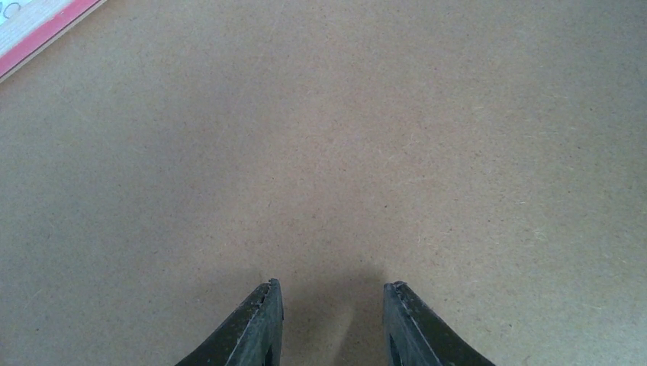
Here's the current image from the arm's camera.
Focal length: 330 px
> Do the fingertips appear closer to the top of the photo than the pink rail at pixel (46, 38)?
no
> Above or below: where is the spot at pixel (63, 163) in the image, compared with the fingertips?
above
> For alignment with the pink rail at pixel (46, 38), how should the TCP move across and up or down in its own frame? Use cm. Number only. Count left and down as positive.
(13.3, -6.8)
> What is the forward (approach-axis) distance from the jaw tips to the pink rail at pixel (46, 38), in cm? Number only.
9.3
